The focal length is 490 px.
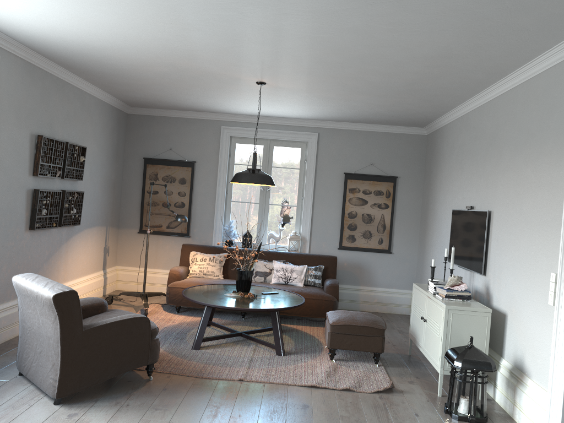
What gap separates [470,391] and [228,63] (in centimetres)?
340

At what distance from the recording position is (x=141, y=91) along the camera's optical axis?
19.9 ft

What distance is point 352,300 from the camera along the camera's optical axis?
23.6ft

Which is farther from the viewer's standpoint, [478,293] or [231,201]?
[231,201]

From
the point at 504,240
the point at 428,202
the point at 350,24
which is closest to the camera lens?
the point at 350,24

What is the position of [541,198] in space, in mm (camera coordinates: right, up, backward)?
(1920, 72, -3611)

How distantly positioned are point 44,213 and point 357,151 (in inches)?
168

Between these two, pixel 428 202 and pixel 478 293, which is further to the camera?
pixel 428 202

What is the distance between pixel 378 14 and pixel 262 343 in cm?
327

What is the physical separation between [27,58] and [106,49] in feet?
2.83

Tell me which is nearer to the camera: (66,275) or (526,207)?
(526,207)

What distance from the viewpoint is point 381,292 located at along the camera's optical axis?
23.6ft

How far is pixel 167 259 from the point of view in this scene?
7.32 metres

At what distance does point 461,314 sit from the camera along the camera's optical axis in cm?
401

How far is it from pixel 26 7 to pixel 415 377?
4.36m

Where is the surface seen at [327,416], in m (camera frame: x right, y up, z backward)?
(0.32, -1.49, -3.49)

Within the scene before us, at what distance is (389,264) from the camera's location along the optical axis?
720 cm

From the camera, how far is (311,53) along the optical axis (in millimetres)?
4007

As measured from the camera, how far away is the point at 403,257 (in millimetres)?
7191

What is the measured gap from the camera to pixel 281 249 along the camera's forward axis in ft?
24.0

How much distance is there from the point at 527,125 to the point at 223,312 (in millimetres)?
4172

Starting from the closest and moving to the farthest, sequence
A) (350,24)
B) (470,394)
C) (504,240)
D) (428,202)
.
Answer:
(350,24), (470,394), (504,240), (428,202)

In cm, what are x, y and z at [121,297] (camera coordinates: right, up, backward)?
(-223, -125, -682)
